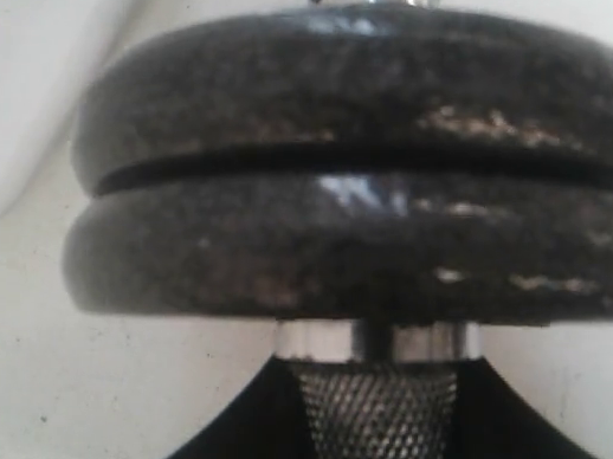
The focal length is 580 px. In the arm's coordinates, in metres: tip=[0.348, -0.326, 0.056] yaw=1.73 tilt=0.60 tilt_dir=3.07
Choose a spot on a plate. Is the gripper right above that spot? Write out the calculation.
Plate: at (376, 94)
Where the gripper would land: (376, 364)
Gap right in the image ≈ -0.011 m
Gap up in the image ≈ 0.030 m
Image right, in the arm's axes = (cos(yaw), sin(yaw)) = (cos(1.73), sin(1.73)) = (-0.159, 0.987)
Image up, in the arm's axes = (-sin(yaw), cos(yaw)) = (-0.987, -0.159)
Move = gap right · image right + gap up · image up = -0.011 · (-0.159, 0.987) + 0.030 · (-0.987, -0.159) = (-0.028, -0.016) m
Goal = tip + move = (0.348, -0.326) + (-0.028, -0.016) = (0.320, -0.342) m
Length of the move = √((-0.028)² + (-0.016)²) = 0.032 m
Lined up (within 0.02 m)? 0.032 ≥ 0.02, so no
